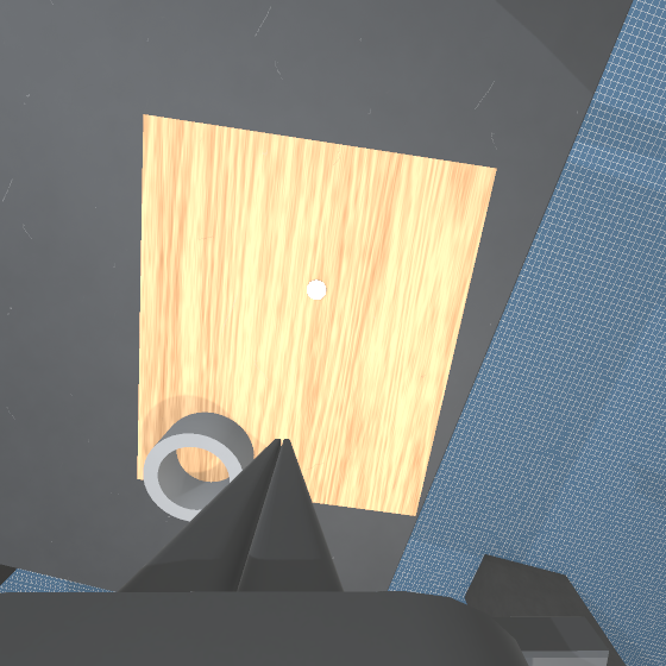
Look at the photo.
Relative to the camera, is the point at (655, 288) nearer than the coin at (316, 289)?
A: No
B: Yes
A
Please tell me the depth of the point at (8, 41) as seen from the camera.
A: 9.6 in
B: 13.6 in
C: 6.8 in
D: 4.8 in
B
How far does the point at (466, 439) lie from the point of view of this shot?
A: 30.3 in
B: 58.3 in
B
